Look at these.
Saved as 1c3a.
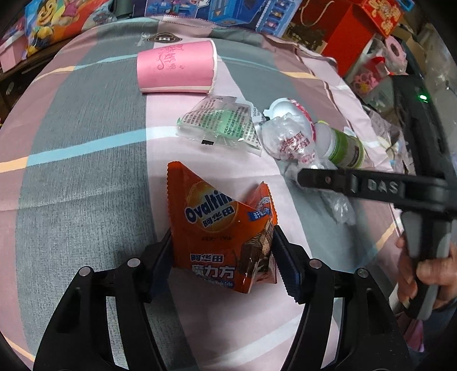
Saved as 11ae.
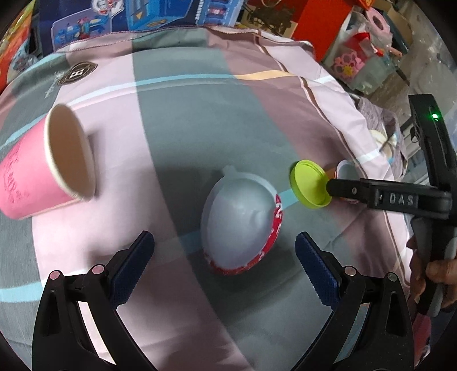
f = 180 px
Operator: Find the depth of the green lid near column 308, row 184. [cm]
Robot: Around 17.8 centimeters
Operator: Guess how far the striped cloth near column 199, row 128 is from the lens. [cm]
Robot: Around 17.3 centimeters
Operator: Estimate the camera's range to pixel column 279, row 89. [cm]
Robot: Around 26.7 centimeters
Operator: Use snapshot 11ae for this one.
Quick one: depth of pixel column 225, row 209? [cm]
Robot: Around 11.8 centimeters
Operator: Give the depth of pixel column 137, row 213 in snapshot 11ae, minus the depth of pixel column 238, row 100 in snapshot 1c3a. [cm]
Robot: -5.1 centimeters
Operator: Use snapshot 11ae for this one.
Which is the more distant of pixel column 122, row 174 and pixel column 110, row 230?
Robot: Pixel column 122, row 174
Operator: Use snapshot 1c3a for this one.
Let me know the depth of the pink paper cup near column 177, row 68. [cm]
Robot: Around 14.8 centimeters
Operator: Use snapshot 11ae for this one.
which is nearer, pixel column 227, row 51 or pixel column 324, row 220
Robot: Pixel column 324, row 220
